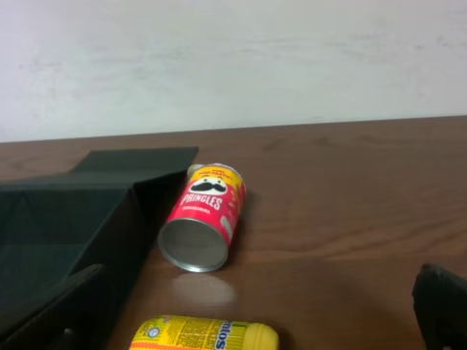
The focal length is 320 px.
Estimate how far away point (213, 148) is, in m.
0.550
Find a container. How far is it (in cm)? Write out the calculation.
Position in the image: (169, 332)
Edge pixels: (136, 332), (275, 332)
Size in the image = 275 − 136 = 139 px
Real size ≈ 9.1 cm
Distance = focal length × real size ÷ size in the image = 320 × 9.1 ÷ 139 = 20.9 cm
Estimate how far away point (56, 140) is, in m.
0.629
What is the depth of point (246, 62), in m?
0.540
